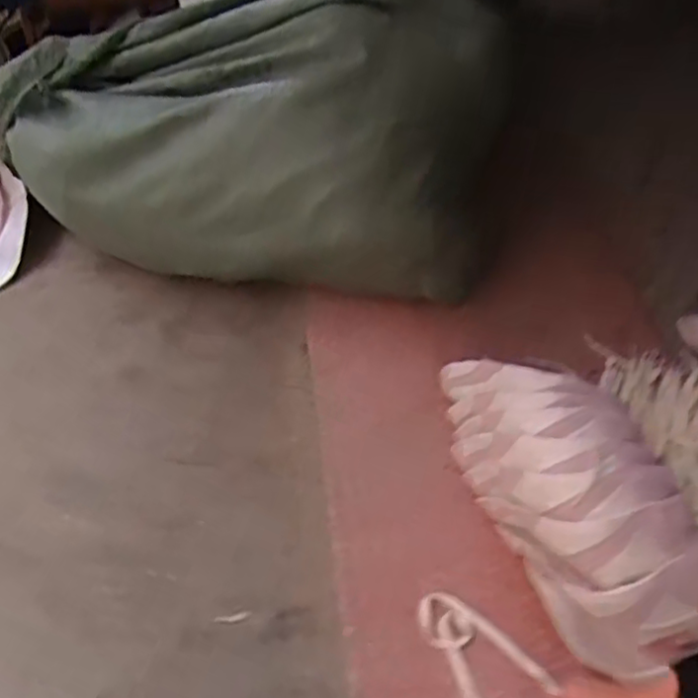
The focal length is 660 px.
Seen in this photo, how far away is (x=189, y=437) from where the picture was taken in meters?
0.865

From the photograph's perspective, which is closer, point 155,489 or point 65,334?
point 155,489

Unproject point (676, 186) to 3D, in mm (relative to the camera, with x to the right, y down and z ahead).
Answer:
(478, -237, 945)

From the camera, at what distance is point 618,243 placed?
3.387 feet

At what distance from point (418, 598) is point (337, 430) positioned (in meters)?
0.229

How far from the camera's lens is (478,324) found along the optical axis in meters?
1.112

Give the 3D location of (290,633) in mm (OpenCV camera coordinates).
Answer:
(-61, 298, 697)

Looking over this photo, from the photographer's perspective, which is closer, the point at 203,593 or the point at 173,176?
the point at 203,593

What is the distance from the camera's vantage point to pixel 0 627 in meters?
0.706

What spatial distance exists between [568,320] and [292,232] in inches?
21.73

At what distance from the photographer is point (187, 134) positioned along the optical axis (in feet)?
2.694

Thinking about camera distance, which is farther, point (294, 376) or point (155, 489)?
point (294, 376)

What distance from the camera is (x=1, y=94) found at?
0.943 metres

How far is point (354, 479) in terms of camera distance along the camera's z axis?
0.771 metres

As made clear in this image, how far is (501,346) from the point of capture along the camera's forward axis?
1.161 metres

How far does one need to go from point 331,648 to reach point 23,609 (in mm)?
333

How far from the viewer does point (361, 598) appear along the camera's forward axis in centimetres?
70.7

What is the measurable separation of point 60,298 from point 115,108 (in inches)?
12.47

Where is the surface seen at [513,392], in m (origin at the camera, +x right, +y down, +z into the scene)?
(0.177, 0.047, 0.706)

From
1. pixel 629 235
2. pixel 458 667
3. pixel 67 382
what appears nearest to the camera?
pixel 458 667

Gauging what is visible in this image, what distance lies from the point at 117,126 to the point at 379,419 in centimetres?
50.7

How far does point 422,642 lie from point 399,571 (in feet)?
0.248

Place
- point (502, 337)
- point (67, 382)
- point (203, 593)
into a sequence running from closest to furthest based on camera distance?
point (203, 593)
point (67, 382)
point (502, 337)
